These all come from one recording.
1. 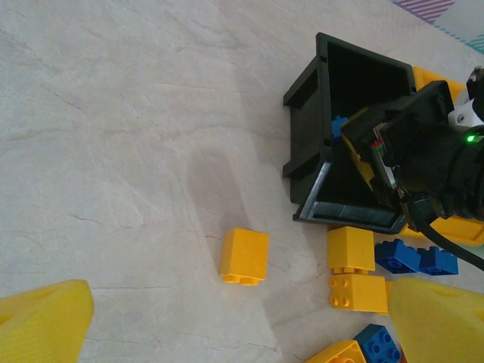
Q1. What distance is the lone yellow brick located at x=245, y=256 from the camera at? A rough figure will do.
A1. 243 millimetres or so.

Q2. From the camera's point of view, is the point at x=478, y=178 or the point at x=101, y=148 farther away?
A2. The farther one is the point at x=101, y=148.

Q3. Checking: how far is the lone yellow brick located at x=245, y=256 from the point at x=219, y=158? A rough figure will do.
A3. Around 104 millimetres.

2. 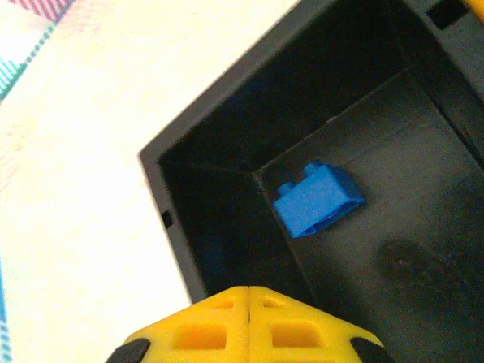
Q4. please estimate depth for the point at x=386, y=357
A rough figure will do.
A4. Maybe 56 millimetres.

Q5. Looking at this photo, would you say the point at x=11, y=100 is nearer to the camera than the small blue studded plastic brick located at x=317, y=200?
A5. No.

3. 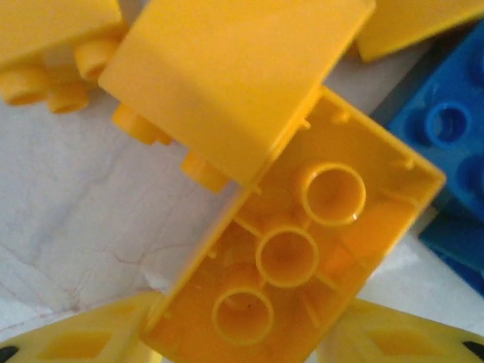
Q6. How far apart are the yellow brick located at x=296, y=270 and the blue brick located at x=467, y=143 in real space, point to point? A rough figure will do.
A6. 44 millimetres

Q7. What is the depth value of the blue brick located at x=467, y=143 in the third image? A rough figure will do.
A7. About 71 millimetres from the camera.

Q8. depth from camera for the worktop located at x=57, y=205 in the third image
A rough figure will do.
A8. Close to 91 millimetres.

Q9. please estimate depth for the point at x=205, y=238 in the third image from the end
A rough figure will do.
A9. The camera is 269 millimetres from the point at x=205, y=238 in the third image from the end.

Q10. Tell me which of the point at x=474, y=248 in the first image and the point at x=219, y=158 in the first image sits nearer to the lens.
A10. The point at x=219, y=158 in the first image is closer to the camera.

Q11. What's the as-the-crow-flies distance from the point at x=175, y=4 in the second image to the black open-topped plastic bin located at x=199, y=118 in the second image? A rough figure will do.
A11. Close to 174 millimetres.

